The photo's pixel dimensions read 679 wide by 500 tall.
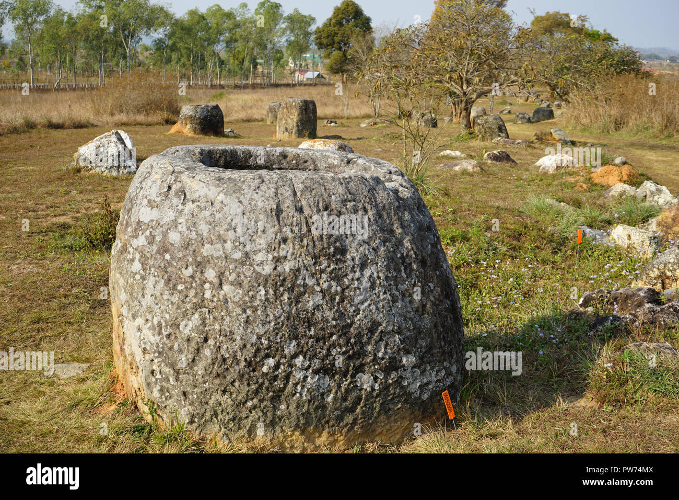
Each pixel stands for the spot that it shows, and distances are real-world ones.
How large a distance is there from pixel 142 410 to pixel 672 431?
3179 millimetres

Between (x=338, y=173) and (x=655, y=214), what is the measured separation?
6982 mm

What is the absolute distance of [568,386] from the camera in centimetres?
362

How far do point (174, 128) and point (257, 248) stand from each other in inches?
668

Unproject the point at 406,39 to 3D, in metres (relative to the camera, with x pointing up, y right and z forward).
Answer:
(7.45, 2.36, 17.77)

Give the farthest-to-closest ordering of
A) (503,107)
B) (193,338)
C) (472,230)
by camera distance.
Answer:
(503,107) > (472,230) > (193,338)

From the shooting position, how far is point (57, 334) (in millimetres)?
4434

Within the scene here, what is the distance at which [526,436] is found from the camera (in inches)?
119

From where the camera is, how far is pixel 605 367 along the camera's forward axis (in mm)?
3568

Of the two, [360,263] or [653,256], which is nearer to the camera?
[360,263]

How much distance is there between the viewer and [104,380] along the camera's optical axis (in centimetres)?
344

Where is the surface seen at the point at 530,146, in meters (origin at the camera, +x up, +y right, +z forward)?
(3.40, 6.28, 16.44)

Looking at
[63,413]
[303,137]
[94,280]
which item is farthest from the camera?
[303,137]

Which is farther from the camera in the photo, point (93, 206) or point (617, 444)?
point (93, 206)

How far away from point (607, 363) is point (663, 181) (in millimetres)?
10041

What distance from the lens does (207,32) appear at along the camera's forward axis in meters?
56.9

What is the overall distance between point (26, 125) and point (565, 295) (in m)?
18.7

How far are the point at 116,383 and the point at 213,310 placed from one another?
1316 mm

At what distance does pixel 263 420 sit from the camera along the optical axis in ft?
8.81

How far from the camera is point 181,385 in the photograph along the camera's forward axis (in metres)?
2.70

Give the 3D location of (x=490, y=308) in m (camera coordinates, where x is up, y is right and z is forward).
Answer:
(-0.59, 1.53, 5.07)

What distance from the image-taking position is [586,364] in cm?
367

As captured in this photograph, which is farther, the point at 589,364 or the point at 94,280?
the point at 94,280
